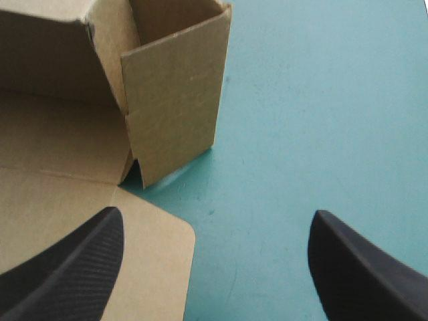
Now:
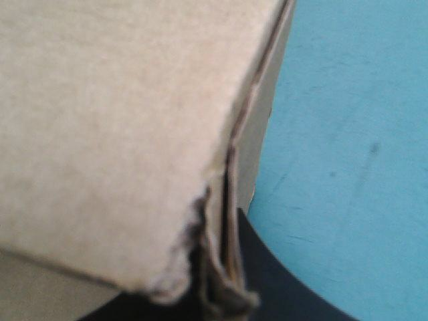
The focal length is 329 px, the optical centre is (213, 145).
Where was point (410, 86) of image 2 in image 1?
[240, 46]
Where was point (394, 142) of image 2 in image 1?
[236, 74]
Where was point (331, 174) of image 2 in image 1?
hidden
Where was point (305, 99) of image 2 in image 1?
hidden
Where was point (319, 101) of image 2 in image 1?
hidden
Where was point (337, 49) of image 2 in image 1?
hidden
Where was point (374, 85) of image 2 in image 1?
hidden
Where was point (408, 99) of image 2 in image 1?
[240, 53]
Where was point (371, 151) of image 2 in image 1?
[226, 81]
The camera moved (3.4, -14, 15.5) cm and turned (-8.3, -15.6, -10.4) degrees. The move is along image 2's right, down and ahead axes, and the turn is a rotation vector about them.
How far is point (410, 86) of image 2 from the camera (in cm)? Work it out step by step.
Match in image 1: (240, 46)
Lens distortion: small
Corrected for the turn = (240, 46) rotated by (8.3, 15.6, 10.4) degrees = (364, -2)
Shift in y = -2 - 86 = -88 px
Pixels from centre = -2 - 145 = -147 px
Depth = (focal length * move down - pixels from centre * move ahead) / shift = (329 * (-14) - (-147) * 15.5) / (-88) = (-4606 - (-2278.5)) / (-88) = -2327.5 / (-88) = 26.4 cm
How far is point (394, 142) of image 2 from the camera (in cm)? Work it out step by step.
Match in image 1: (236, 74)
Lens distortion: small
Corrected for the turn = (236, 74) rotated by (8.3, 15.6, 10.4) degrees = (352, 30)
Shift in y = 30 - 142 = -112 px
Pixels from centre = 30 - 145 = -115 px
Depth = (focal length * move down - pixels from centre * move ahead) / shift = (329 * (-14) - (-115) * 15.5) / (-112) = (-4606 - (-1782.5)) / (-112) = -2823.5 / (-112) = 25.2 cm
